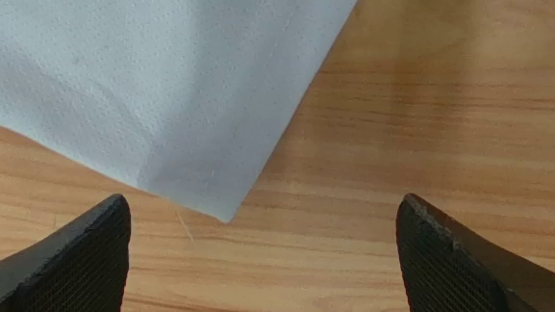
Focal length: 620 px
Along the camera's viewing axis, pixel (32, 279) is 9.4 cm out.
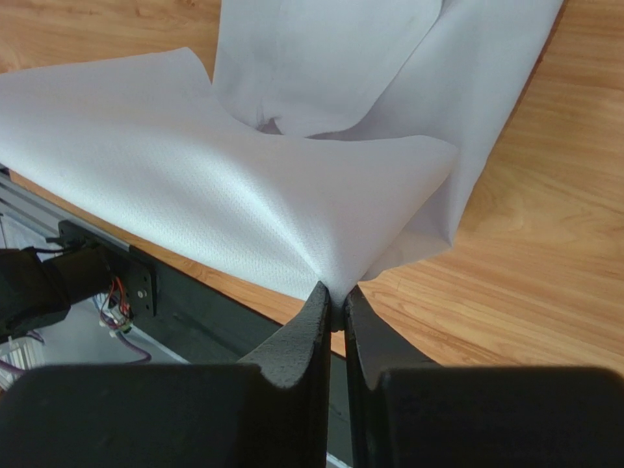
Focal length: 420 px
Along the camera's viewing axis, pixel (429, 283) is 30.2 cm out.
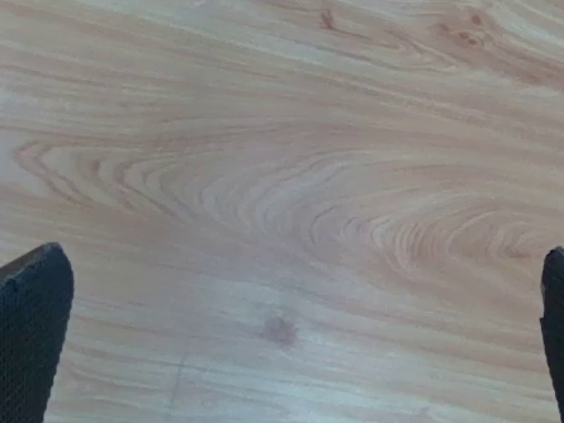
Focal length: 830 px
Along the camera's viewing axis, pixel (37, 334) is 13.3 cm out.
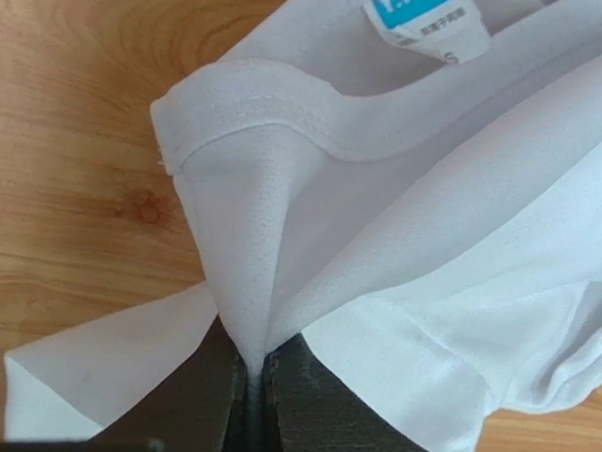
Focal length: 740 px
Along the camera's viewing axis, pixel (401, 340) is 23.5 cm out.
